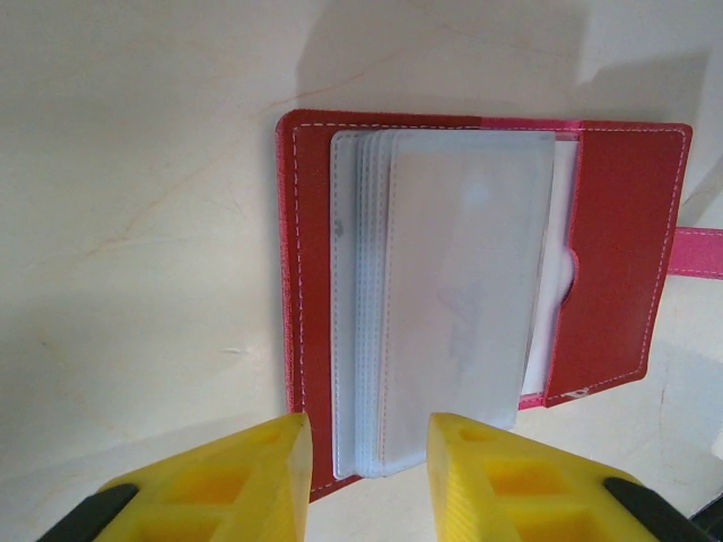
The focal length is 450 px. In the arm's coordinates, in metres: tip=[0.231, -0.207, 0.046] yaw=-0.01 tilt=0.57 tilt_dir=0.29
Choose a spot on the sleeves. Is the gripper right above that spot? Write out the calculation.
Sleeves: pixel (367, 452)
Where the gripper would land: (322, 387)
Offset right in the picture ≈ 0.011 m
Offset up in the picture ≈ -0.022 m
Picture right, in the arm's axes = (cos(yaw), sin(yaw)) = (cos(-0.01), sin(-0.01)) = (1.000, -0.010)
Picture up, in the arm's axes = (-sin(yaw), cos(yaw)) = (0.010, 1.000)
Move = offset right × picture right + offset up × picture up = 0.011 × (1.000, -0.010) + (-0.022) × (0.010, 1.000) = (0.011, -0.022) m
New position = tip + move = (0.231, -0.207) + (0.011, -0.022) = (0.242, -0.229) m
Length of the move = √(0.011² + (-0.022)²) = 0.025 m
Lined up (within 0.02 m)? 0.025 ≥ 0.02, so no
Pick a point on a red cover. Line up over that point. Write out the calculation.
Red cover: pixel (616, 225)
Where the gripper would land: (322, 387)
Offset right in the picture ≈ 0.114 m
Offset up in the picture ≈ 0.029 m
Picture right, in the arm's axes = (cos(yaw), sin(yaw)) = (cos(-0.01), sin(-0.01)) = (1.000, -0.010)
Picture up, in the arm's axes = (-sin(yaw), cos(yaw)) = (0.010, 1.000)
Move = offset right × picture right + offset up × picture up = 0.114 × (1.000, -0.010) + 0.029 × (0.010, 1.000) = (0.114, 0.028) m
New position = tip + move = (0.231, -0.207) + (0.114, 0.028) = (0.345, -0.179) m
Length of the move = √(0.114² + 0.028²) = 0.117 m
Lined up to begin with (within 0.02 m)? 0.117 ≥ 0.02, so no
